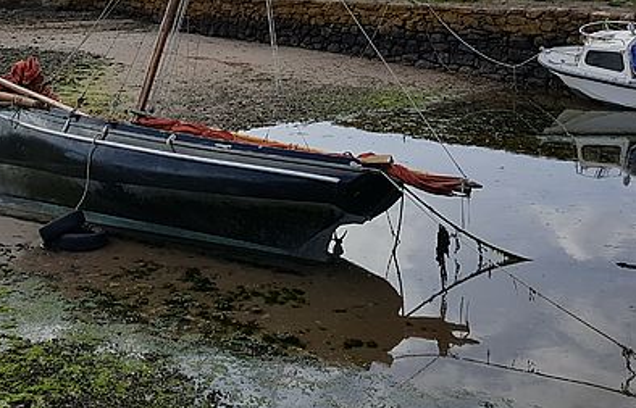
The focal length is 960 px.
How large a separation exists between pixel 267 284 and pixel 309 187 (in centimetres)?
145

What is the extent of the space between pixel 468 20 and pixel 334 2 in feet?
23.3

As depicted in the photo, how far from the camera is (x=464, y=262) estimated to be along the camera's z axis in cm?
1410

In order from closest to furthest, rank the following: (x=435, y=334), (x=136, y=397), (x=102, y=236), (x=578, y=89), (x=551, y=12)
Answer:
(x=136, y=397)
(x=435, y=334)
(x=102, y=236)
(x=578, y=89)
(x=551, y=12)

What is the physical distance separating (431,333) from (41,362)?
4540mm

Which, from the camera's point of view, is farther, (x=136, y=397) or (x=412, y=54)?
(x=412, y=54)

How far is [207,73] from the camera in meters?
30.5

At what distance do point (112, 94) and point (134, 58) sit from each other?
7.35m

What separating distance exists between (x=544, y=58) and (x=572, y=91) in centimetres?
116

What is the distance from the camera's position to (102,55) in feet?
111

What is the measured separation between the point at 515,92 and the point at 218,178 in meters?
17.7

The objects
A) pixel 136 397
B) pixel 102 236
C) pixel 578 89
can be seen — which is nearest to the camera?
pixel 136 397

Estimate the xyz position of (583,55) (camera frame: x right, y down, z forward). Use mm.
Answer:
(7065, -4021, 26858)

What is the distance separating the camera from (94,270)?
1287 centimetres

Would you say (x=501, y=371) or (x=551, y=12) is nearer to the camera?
(x=501, y=371)

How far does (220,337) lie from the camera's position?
1098 cm

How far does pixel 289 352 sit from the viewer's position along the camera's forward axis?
10.8 meters

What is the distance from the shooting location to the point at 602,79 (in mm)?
26283

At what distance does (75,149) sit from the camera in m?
14.4

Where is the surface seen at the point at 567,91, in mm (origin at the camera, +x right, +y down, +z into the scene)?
(7230, -3344, 29290)

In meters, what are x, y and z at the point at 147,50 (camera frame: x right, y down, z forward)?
(-6.33, -5.71, 35.23)

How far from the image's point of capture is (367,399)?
9.79 meters
